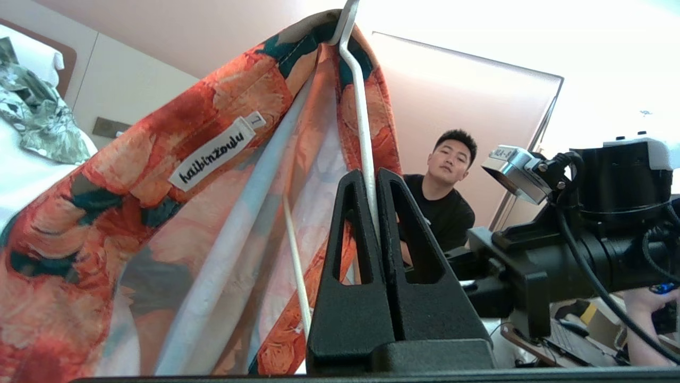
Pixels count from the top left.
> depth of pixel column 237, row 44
202 centimeters
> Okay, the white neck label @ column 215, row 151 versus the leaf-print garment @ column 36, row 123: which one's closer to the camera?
the white neck label
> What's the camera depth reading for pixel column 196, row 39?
186 centimeters
